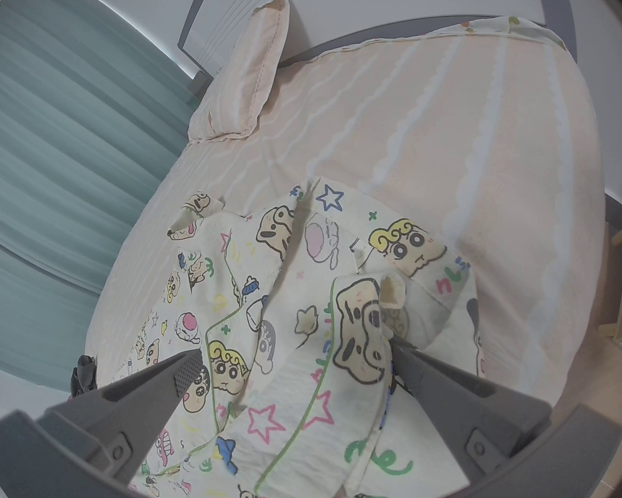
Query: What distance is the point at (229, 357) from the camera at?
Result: ~15.3 cm
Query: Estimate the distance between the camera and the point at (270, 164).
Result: ~27.8 cm
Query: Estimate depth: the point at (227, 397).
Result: ~13.4 cm
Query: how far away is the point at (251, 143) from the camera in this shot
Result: ~36.8 cm
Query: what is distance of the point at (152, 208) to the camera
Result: ~73.4 cm
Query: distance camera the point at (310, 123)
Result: ~28.2 cm
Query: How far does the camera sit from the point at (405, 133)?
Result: ~18.0 cm
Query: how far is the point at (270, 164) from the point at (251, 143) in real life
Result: ~14.0 cm
